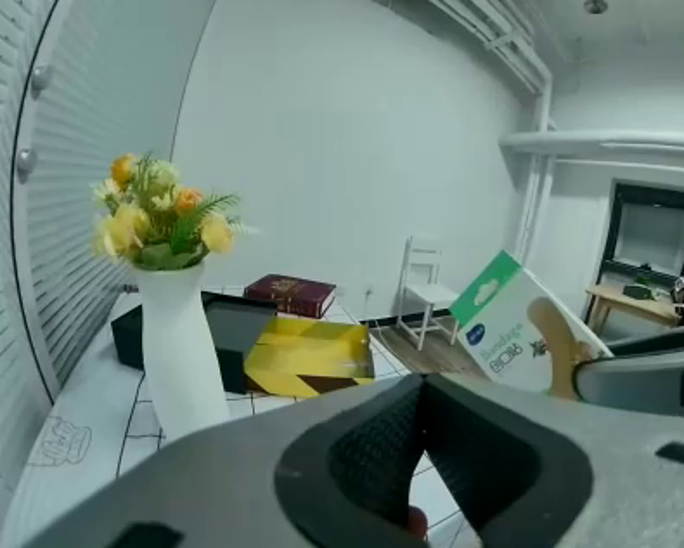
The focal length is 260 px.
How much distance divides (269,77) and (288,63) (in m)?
0.16

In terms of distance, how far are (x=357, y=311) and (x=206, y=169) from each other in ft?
4.78

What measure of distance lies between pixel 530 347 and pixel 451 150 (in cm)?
238.4

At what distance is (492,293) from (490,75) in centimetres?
305.9

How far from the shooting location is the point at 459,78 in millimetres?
1858

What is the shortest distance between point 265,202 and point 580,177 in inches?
115.95

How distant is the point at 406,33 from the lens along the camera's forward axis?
5.105ft

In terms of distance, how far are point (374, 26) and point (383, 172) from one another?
1130mm

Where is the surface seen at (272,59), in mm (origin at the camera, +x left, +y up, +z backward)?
(480, 1223, -1294)

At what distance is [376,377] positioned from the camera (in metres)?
0.49

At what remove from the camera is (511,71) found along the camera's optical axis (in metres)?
2.02

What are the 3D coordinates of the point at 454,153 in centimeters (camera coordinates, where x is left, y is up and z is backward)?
(-98.2, 110.3, -206.5)

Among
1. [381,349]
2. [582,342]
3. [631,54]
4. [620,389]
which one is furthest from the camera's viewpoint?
[631,54]

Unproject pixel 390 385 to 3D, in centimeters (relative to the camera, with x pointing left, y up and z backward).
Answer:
(-1.8, -4.5, -10.1)

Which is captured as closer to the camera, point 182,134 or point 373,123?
point 182,134

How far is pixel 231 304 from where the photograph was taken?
59.4cm

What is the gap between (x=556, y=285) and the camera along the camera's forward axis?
2208mm

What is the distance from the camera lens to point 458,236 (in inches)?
92.01

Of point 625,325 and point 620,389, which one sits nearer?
point 620,389

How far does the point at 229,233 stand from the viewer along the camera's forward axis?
26.3cm

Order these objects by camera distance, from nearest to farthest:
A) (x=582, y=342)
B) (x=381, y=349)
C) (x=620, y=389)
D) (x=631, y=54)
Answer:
1. (x=620, y=389)
2. (x=582, y=342)
3. (x=381, y=349)
4. (x=631, y=54)

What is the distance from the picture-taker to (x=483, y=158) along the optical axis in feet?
7.24

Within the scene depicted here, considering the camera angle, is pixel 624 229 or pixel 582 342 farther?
pixel 624 229
